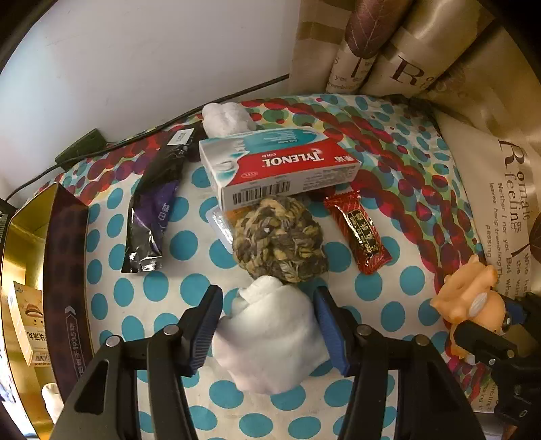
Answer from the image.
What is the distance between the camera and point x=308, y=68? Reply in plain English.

The camera is separated from point x=308, y=68 by 18.8cm.

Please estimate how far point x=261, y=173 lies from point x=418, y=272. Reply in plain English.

Taking depth into account, point x=261, y=173 and point x=418, y=272 are 14.7cm apart.

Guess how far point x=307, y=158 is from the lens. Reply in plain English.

From where the picture was taken, point x=307, y=158 is about 13.1cm away.

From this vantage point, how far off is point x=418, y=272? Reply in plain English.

Point x=418, y=272 sits 13.7cm from the camera.

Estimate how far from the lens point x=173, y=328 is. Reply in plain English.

The camera is separated from point x=173, y=328 by 7.4cm.

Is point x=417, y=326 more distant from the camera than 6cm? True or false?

true

